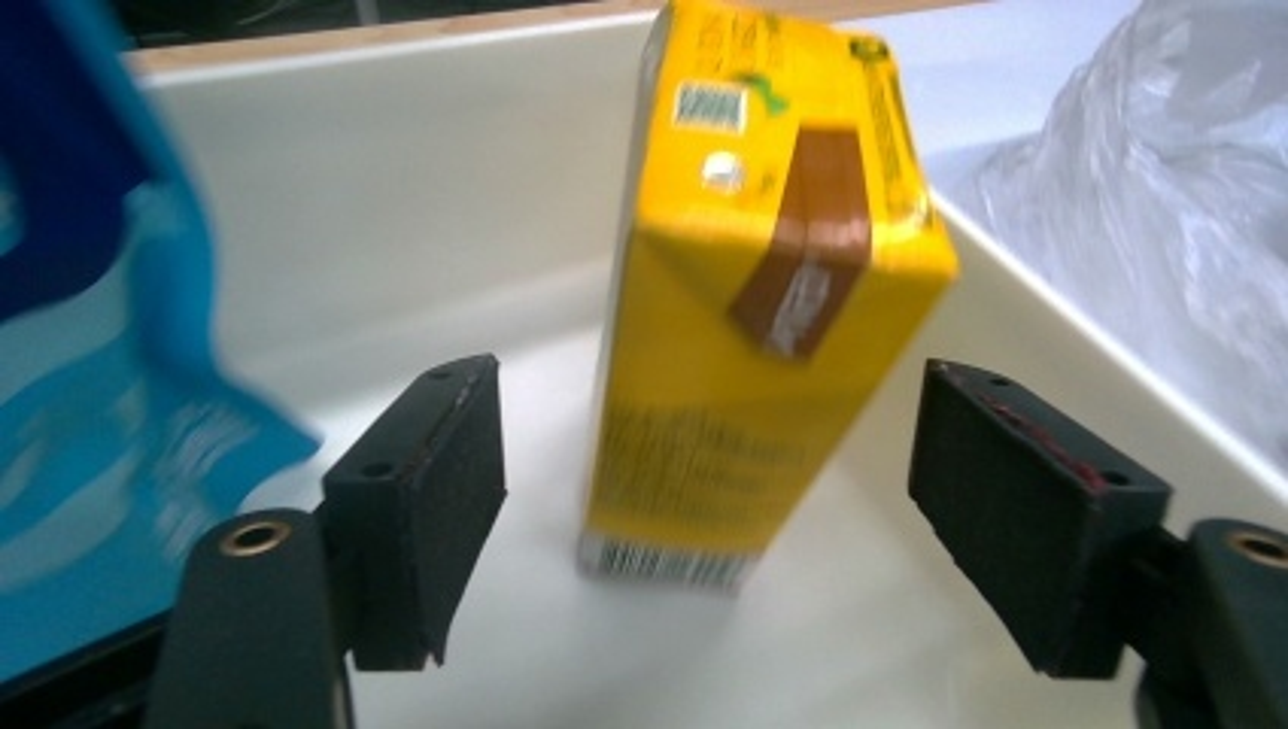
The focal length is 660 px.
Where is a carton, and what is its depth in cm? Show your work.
Position in the image: (760, 320)
Edges: (615, 281), (919, 324)
Apparent span = √((919 − 615)² + (324 − 281)²) = 307 px
Physical span ≈ 4.2 cm
Distance from the camera = focal length × physical span ÷ apparent span = 660 × 4.2 ÷ 307 = 9.0 cm
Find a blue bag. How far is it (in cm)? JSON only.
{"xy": [104, 378], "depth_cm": 10.1}
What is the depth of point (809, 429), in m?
0.109
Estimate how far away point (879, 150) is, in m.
0.094
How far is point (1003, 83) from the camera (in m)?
0.348
